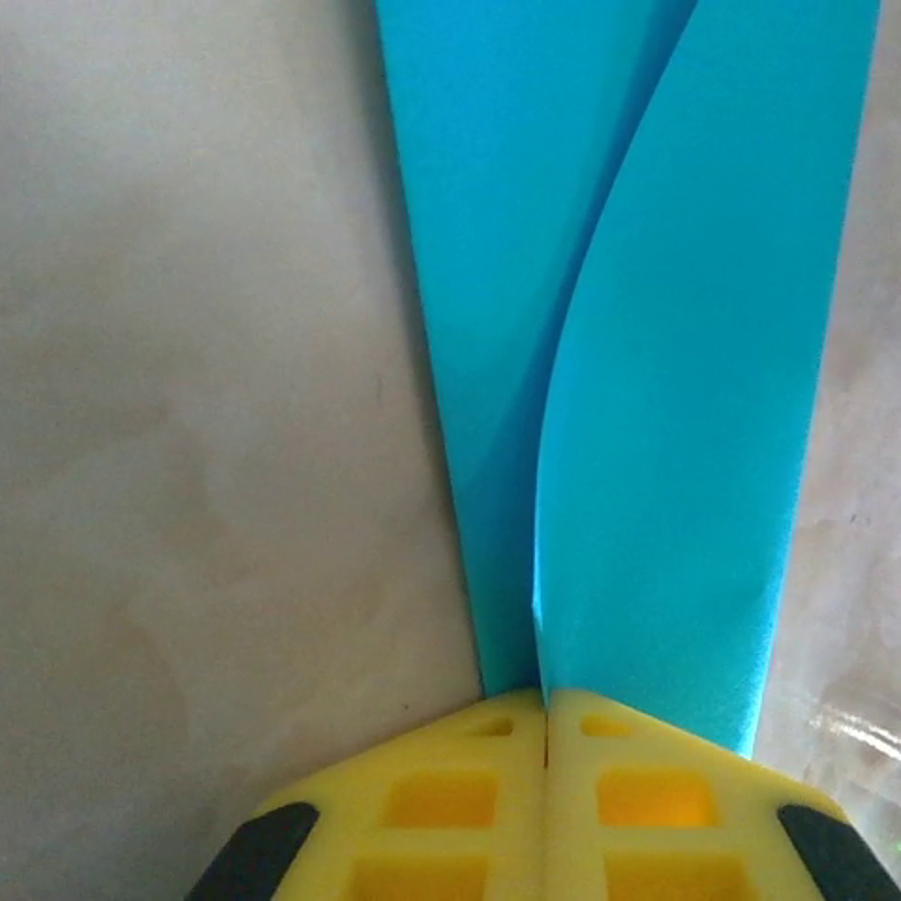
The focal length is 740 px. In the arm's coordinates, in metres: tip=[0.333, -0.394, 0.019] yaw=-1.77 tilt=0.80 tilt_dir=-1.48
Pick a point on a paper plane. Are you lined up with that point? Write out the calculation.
Paper plane: at (684, 432)
Spot straight below the gripper: (533, 718)
Offset right in the image ≈ 0.014 m
Offset up in the image ≈ 0.037 m
Image right, in the arm's axes = (cos(yaw), sin(yaw)) = (cos(-1.77), sin(-1.77)) = (-0.198, -0.980)
Image up, in the arm's axes = (-sin(yaw), cos(yaw)) = (0.980, -0.198)
Move = offset right × image right + offset up × image up = 0.014 × (-0.198, -0.980) + 0.037 × (0.980, -0.198) = (0.033, -0.021) m
New position = tip + move = (0.333, -0.394) + (0.033, -0.021) = (0.366, -0.415) m
Distance to move = √(0.033² + (-0.021)²) = 0.039 m
Lined up (within 0.02 m)? 0.039 ≥ 0.02, so no
